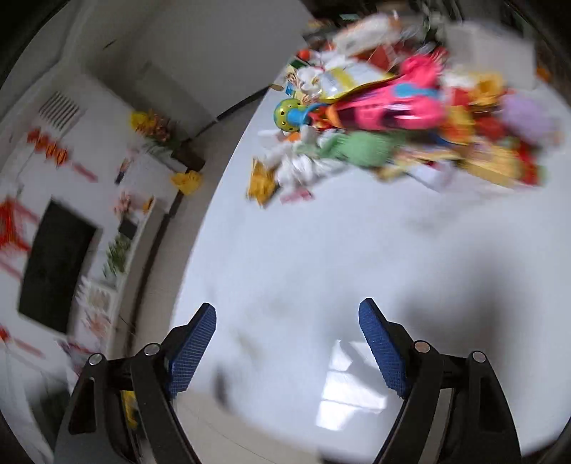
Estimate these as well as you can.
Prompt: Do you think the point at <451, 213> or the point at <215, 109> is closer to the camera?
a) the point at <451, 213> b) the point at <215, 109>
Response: a) the point at <451, 213>

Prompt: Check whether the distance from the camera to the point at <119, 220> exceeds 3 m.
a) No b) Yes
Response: a) No

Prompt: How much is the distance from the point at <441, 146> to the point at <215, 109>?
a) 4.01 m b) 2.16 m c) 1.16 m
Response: a) 4.01 m

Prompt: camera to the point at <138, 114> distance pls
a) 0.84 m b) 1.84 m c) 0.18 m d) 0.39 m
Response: b) 1.84 m

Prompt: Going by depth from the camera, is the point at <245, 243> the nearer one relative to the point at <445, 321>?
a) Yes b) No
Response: b) No

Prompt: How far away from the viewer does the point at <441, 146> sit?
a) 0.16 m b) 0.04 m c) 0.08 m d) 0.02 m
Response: a) 0.16 m

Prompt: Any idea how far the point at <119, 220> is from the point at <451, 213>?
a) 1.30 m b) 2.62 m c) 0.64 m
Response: b) 2.62 m

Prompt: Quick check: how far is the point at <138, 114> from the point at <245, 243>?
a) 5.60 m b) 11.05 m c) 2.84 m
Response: c) 2.84 m

